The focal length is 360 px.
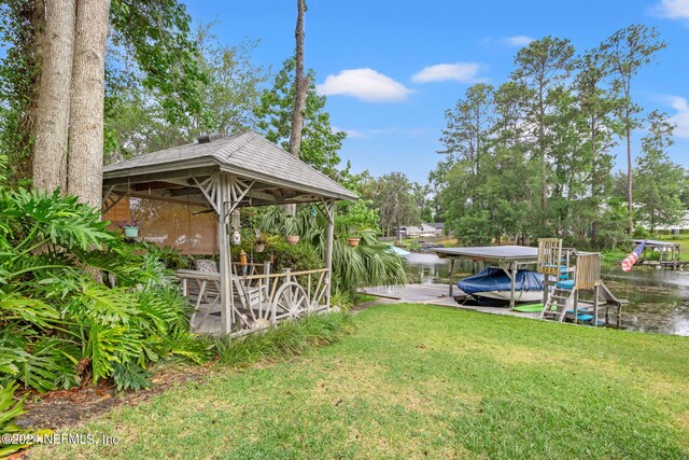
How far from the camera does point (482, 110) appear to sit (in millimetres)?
41344

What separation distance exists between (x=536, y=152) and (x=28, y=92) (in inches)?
1448

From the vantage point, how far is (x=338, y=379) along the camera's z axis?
411 centimetres

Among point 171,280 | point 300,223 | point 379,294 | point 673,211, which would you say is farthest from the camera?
point 673,211

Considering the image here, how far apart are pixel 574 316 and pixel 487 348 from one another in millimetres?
6829

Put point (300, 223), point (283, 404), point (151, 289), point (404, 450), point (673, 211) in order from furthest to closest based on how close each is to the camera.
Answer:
point (673, 211) → point (300, 223) → point (151, 289) → point (283, 404) → point (404, 450)

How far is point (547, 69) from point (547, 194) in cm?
1110

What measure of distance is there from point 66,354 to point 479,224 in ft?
111

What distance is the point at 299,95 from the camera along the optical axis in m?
11.8

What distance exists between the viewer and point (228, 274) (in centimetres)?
491

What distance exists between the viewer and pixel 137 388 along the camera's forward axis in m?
3.51

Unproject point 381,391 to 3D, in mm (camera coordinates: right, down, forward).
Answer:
(385, 1675, 3785)

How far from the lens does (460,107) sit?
4269 centimetres

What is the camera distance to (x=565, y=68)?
32125 mm

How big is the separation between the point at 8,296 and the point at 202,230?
4.77 m

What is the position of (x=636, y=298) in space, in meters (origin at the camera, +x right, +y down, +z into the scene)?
(12.67, 2.99, 15.82)

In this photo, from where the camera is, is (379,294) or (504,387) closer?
(504,387)

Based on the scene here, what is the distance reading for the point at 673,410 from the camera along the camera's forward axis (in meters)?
3.55

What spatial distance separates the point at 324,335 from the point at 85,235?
3505 millimetres

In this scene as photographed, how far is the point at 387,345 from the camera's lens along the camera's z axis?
5598 mm

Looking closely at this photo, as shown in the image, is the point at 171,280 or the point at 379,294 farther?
the point at 379,294

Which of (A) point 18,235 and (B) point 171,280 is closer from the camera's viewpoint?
(A) point 18,235

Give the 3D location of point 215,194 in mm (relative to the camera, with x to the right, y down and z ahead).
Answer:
(-1703, -470, 4832)
